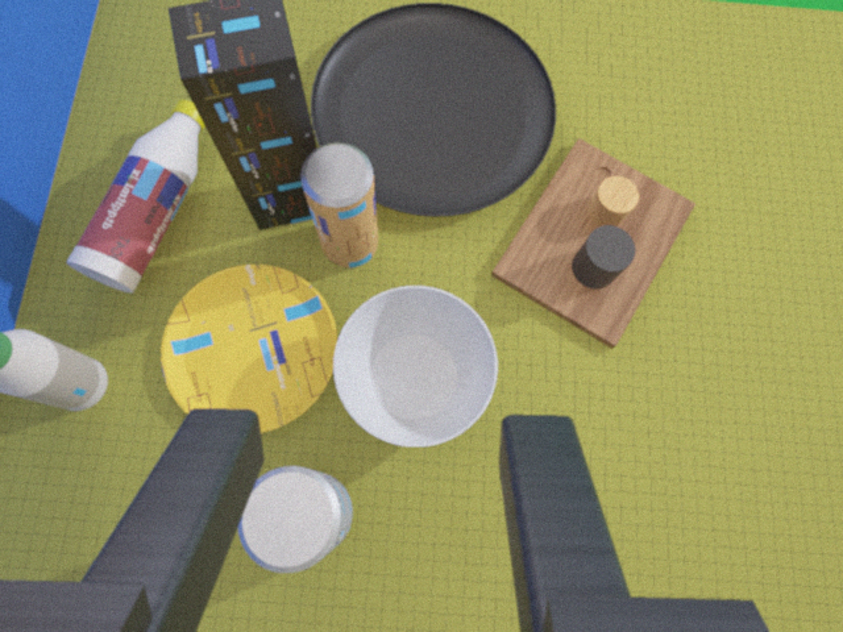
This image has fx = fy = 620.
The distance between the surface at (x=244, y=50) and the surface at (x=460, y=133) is 282 millimetres.
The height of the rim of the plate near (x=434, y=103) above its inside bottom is 17 millimetres.
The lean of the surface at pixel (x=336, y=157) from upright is 90°.
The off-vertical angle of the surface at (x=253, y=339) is 90°.
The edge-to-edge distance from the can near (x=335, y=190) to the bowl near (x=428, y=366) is 49 millimetres.
